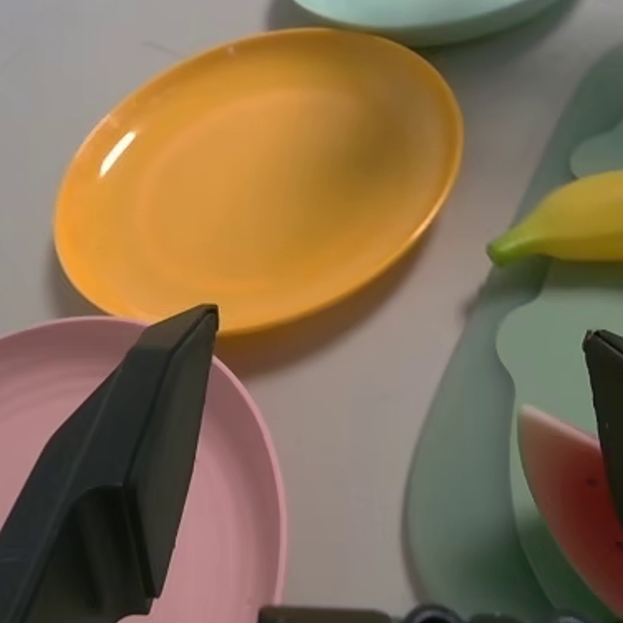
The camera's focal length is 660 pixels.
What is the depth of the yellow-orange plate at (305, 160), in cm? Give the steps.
Actual span ≈ 20.2 cm
Endpoints: (64, 265), (452, 98)
Span in pixels = sqrt((452 - 64)^2 + (265 - 98)^2) = 422 px
Depth = focal length * actual span / span in pixels = 660 * 20.2 / 422 = 31.6 cm
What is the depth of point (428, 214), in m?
0.272
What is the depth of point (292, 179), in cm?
32.6
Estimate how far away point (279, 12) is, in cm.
41.8
